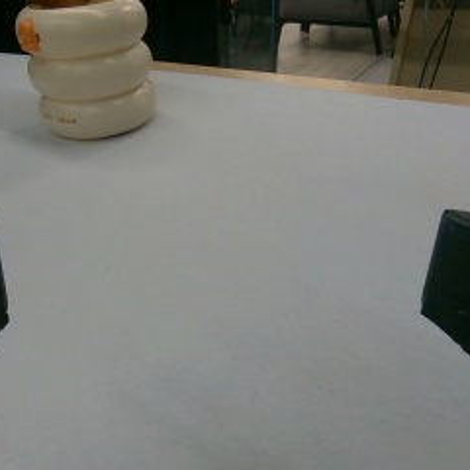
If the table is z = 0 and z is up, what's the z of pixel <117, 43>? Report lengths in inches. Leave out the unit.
2.9
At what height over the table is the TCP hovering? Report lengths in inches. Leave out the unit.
2.7
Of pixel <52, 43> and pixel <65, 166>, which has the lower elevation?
pixel <65, 166>
